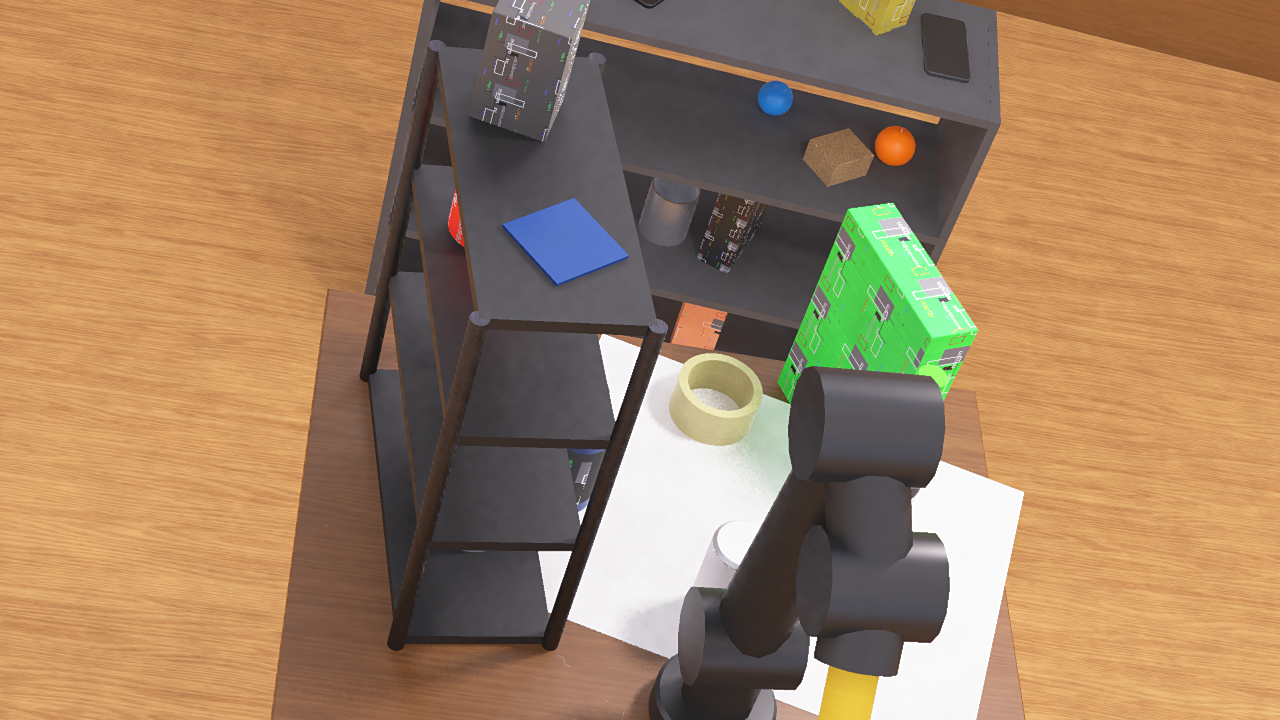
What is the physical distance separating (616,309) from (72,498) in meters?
1.73

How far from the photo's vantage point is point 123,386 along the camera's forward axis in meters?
3.55

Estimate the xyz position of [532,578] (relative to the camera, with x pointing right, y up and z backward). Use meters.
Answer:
(-0.110, -0.223, -2.246)

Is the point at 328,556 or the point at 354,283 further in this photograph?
the point at 354,283

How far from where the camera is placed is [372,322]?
2.33 meters

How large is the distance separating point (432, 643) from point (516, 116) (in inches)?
21.24

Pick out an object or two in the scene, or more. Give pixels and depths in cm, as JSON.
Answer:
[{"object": "tile", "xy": [565, 241], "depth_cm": 192.5}]

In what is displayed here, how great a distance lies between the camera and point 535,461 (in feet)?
7.06

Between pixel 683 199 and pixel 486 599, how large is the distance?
1.59 m

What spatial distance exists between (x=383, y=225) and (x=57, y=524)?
70.0 cm

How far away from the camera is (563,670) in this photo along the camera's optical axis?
2192mm

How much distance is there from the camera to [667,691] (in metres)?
2.16

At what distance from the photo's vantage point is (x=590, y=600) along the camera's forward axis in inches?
88.94

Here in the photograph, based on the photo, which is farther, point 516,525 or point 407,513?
point 407,513

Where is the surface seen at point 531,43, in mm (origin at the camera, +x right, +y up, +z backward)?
(-96, 279, -1942)

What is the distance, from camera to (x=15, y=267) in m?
3.67

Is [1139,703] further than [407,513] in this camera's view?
Yes

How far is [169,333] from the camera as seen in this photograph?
11.976 ft
